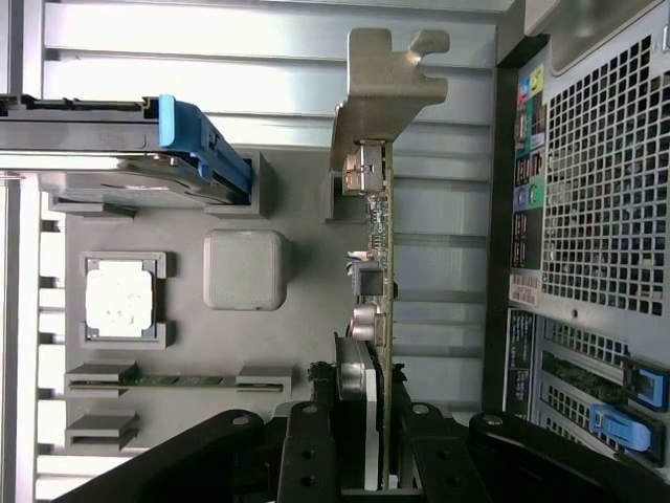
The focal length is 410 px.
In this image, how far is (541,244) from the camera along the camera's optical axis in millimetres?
238

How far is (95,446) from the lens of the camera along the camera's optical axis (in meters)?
0.264

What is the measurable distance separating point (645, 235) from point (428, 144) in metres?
0.157

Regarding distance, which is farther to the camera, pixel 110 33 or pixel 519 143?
pixel 110 33

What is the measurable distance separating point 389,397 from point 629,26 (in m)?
0.184

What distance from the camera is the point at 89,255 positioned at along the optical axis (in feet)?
0.889

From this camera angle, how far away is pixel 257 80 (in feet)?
0.944

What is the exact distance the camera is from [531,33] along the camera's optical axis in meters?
0.232

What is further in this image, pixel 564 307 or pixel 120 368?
pixel 120 368

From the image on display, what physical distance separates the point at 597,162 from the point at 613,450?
5.26 inches

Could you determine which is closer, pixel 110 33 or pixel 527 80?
pixel 527 80

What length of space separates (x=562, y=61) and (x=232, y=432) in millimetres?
247

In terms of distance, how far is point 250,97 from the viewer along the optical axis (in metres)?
0.288

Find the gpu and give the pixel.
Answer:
[384, 263]

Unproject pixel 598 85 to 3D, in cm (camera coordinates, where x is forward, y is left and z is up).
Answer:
(19.3, -12.5, 8.1)

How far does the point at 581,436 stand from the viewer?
225mm

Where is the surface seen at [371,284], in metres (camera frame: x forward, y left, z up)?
(0.135, -0.012, -0.009)

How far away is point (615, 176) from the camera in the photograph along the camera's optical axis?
0.587ft
